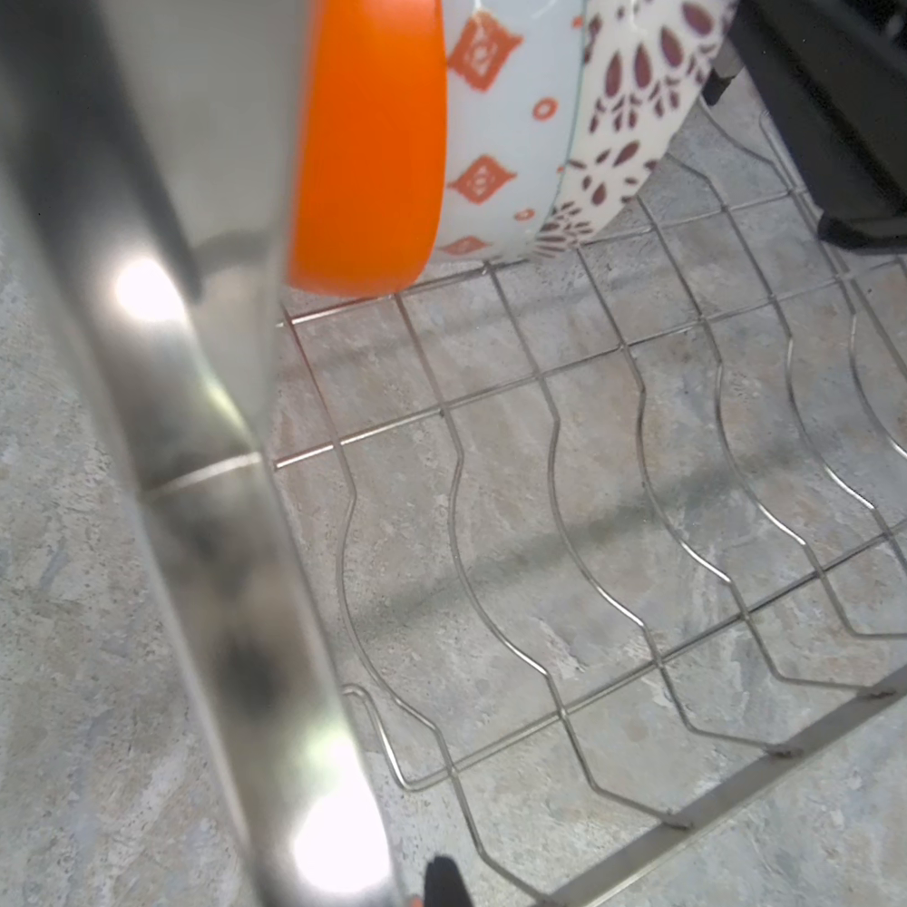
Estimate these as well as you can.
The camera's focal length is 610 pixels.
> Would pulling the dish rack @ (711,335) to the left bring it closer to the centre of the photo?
yes
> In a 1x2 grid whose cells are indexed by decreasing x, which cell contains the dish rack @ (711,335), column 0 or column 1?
column 0
